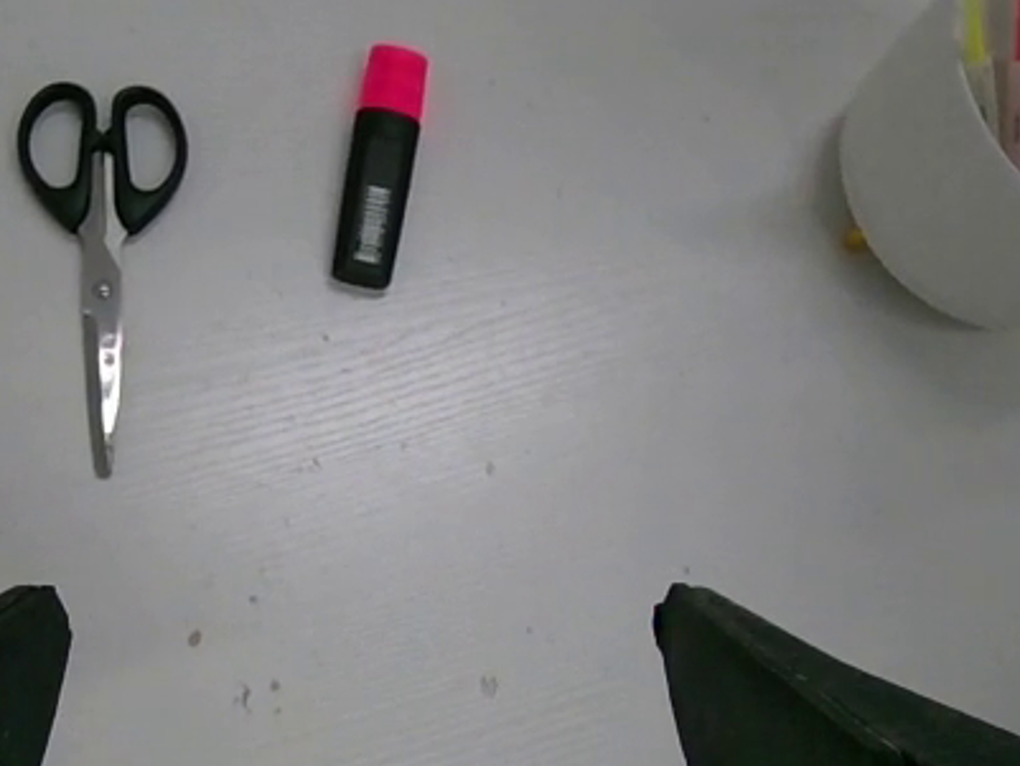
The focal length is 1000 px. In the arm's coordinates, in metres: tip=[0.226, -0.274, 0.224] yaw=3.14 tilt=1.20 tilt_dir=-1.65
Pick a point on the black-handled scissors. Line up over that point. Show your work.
Black-handled scissors: pixel (75, 209)
Going straight down, the gripper lands at: (267, 721)
Error right in the image ≈ -0.079 m
Error up in the image ≈ 0.187 m
Image right, in the arm's axes = (cos(yaw), sin(yaw)) = (cos(3.14), sin(3.14)) = (-1.000, 0.002)
Image up, in the arm's axes = (-sin(yaw), cos(yaw)) = (-0.002, -1.000)
Move = error right * image right + error up * image up = -0.079 * (-1.000, 0.002) + 0.187 * (-0.002, -1.000) = (0.079, -0.187) m
Target = tip + move = (0.226, -0.274) + (0.079, -0.187) = (0.305, -0.461) m
Length of the move = sqrt(0.079^2 + (-0.187)^2) = 0.203 m
Already lined up (within 0.02 m)? 0.203 >= 0.02, so no
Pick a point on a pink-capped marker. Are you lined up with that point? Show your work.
Pink-capped marker: pixel (398, 69)
Going straight down, the gripper lands at: (267, 721)
Error right in the image ≈ 0.043 m
Error up in the image ≈ 0.260 m
Image right, in the arm's axes = (cos(yaw), sin(yaw)) = (cos(3.14), sin(3.14)) = (-1.000, 0.002)
Image up, in the arm's axes = (-sin(yaw), cos(yaw)) = (-0.002, -1.000)
Move = error right * image right + error up * image up = 0.043 * (-1.000, 0.002) + 0.260 * (-0.002, -1.000) = (-0.044, -0.260) m
Target = tip + move = (0.226, -0.274) + (-0.044, -0.260) = (0.182, -0.534) m
Length of the move = sqrt((-0.044)^2 + (-0.260)^2) = 0.264 m
Lined up (within 0.02 m)? 0.264 >= 0.02, so no
